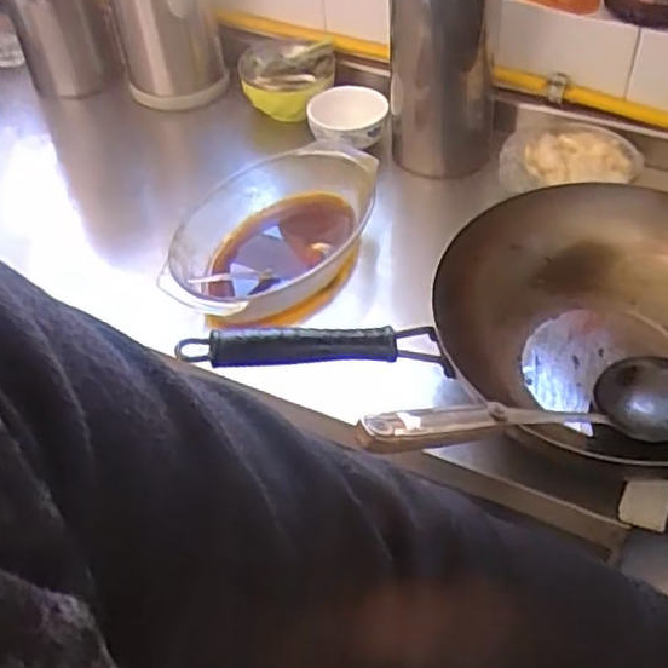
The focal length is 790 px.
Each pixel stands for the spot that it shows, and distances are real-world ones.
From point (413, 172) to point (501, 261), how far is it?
0.225m

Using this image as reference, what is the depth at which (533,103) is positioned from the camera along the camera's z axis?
952 millimetres

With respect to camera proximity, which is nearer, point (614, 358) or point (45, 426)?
point (45, 426)

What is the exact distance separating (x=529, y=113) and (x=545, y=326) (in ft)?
1.134

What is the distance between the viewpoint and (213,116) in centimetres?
103.4

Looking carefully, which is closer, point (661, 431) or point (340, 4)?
point (661, 431)

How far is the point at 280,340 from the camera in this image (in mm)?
591

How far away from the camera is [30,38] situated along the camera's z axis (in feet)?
3.387

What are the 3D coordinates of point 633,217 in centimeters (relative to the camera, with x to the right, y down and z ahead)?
(28.9, -11.2, 73.2)

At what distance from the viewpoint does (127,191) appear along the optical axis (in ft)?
3.563

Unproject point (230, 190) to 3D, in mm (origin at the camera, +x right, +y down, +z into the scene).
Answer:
(-112, -157, 860)

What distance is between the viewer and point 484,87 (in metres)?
0.973

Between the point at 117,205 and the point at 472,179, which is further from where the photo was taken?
the point at 117,205

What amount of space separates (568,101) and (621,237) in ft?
0.869

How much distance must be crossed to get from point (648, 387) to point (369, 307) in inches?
11.40

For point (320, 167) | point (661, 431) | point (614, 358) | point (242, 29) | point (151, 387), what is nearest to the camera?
point (151, 387)

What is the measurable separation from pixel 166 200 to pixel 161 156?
0.059 metres

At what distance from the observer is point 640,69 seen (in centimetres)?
90.3

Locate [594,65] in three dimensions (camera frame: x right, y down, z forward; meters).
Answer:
(0.319, -0.328, 0.917)

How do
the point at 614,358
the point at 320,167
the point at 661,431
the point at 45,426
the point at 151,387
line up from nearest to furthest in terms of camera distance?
the point at 45,426 < the point at 151,387 < the point at 661,431 < the point at 614,358 < the point at 320,167

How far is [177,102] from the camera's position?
1.033 meters

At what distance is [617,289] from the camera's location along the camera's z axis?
0.765 meters

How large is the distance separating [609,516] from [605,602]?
0.953ft
